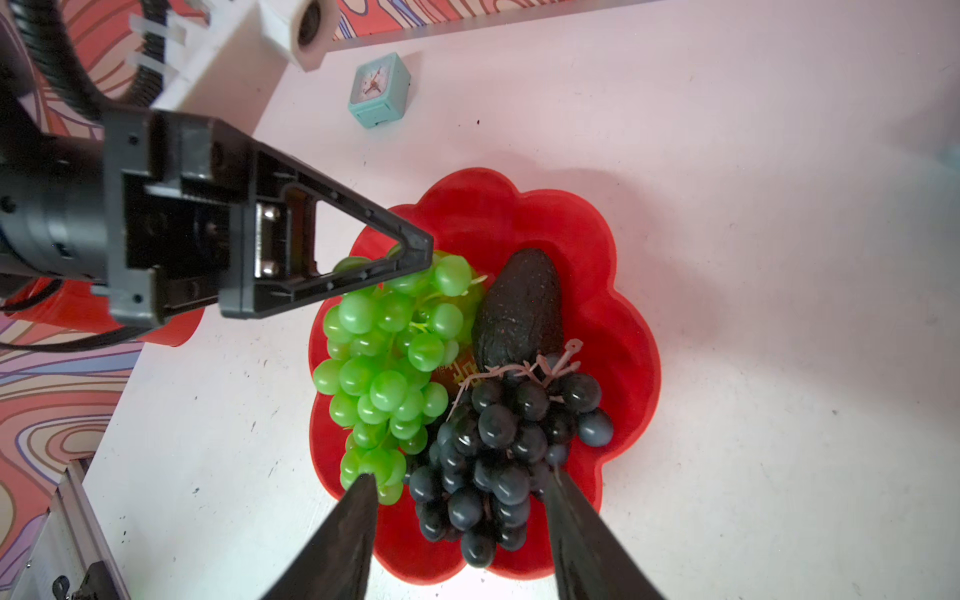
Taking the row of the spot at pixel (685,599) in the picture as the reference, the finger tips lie above it.
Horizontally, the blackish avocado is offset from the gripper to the right.
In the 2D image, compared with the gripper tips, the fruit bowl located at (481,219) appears higher.
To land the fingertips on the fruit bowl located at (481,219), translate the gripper 0.4 in to the right, 0.8 in up and 8.2 in forward.
